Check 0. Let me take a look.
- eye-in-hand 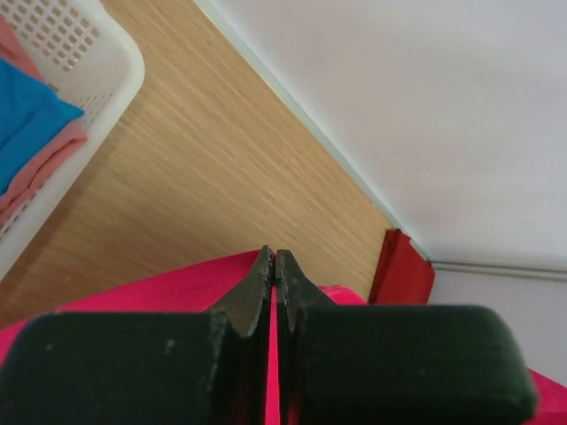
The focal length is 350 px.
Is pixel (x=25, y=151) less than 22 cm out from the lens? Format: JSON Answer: {"estimate": false}
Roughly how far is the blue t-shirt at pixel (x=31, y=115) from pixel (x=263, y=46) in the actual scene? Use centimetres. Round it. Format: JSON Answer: {"estimate_cm": 37}
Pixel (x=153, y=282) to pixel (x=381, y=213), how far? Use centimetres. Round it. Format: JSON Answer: {"estimate_cm": 72}
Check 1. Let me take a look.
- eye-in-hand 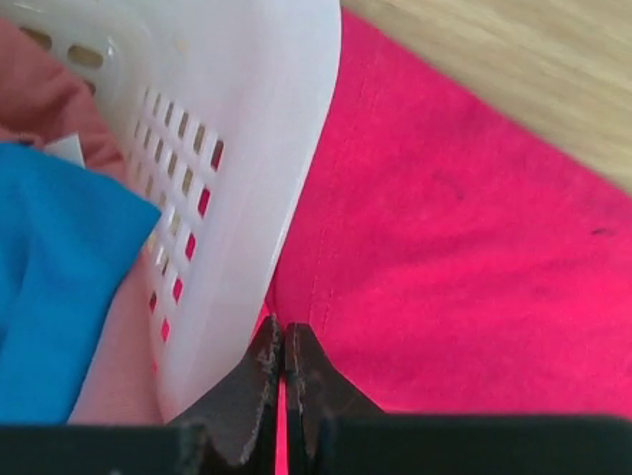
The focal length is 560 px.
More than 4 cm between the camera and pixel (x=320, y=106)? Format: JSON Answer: {"estimate": true}
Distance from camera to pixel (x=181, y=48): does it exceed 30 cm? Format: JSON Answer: {"estimate": false}
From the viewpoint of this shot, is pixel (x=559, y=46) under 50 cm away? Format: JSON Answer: {"estimate": true}
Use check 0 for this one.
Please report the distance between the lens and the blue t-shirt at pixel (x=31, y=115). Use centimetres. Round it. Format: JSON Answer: {"estimate_cm": 30}
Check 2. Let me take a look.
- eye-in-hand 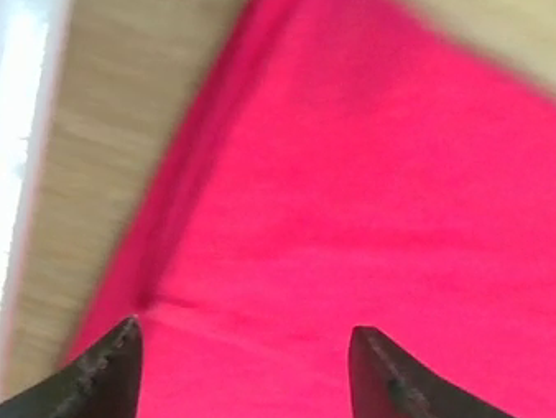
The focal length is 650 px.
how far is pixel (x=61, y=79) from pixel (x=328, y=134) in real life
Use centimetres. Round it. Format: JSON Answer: {"estimate_cm": 9}
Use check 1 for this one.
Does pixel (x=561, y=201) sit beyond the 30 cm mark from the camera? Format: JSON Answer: {"estimate": false}
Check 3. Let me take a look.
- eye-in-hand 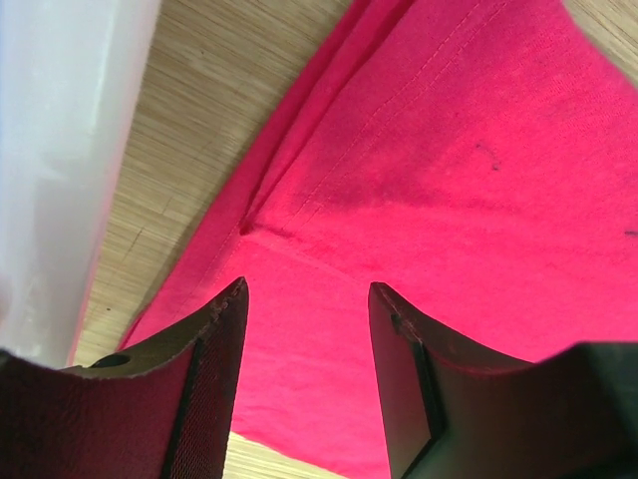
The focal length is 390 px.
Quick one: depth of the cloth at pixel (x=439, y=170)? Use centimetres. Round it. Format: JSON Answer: {"estimate_cm": 16}
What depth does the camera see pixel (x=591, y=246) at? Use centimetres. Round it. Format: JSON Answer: {"estimate_cm": 18}
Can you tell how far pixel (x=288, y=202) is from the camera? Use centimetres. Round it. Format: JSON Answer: {"estimate_cm": 17}
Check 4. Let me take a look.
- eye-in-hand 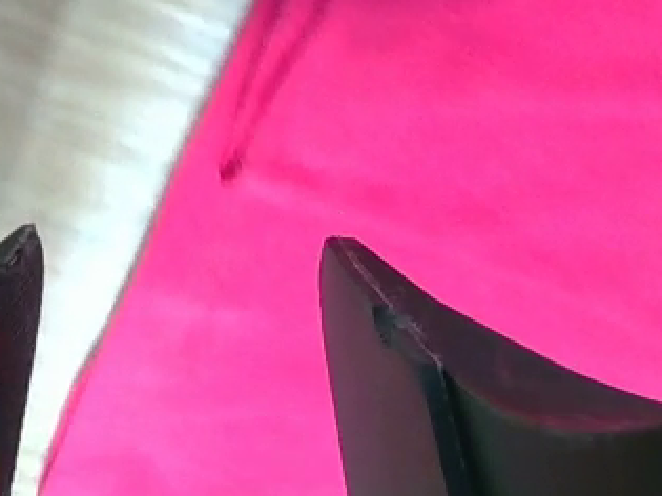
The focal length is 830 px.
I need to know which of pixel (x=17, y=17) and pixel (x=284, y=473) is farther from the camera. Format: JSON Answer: {"estimate": "pixel (x=284, y=473)"}
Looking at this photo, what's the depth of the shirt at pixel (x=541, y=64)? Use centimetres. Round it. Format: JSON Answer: {"estimate_cm": 18}
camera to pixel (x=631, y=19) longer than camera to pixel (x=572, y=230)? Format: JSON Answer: {"estimate": false}
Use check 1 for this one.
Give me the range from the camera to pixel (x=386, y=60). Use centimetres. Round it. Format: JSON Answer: {"estimate_cm": 21}
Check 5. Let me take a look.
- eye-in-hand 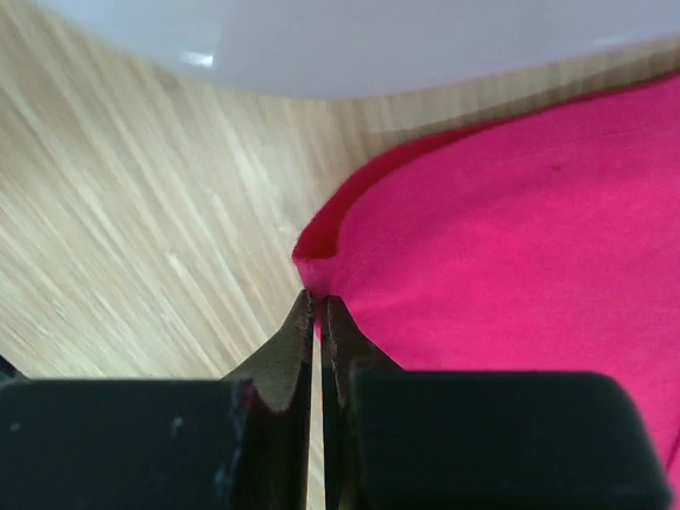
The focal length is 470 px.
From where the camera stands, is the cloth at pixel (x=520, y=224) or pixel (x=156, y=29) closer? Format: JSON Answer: {"estimate": "pixel (x=156, y=29)"}
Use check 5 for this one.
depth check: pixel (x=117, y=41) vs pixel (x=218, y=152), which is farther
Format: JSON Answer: {"estimate": "pixel (x=218, y=152)"}
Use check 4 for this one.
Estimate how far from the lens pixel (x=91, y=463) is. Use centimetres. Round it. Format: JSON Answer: {"estimate_cm": 30}
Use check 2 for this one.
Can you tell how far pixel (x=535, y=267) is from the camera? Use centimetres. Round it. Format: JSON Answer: {"estimate_cm": 24}
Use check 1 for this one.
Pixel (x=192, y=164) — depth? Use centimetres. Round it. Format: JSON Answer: {"estimate_cm": 13}
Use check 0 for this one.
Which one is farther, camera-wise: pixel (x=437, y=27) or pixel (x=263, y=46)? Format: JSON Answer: {"estimate": "pixel (x=263, y=46)"}
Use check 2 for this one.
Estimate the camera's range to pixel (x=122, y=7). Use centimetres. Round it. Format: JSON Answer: {"estimate_cm": 20}
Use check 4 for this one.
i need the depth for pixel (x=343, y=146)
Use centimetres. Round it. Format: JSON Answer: {"estimate_cm": 20}
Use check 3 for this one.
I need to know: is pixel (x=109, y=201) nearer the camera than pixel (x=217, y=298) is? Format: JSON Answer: {"estimate": false}
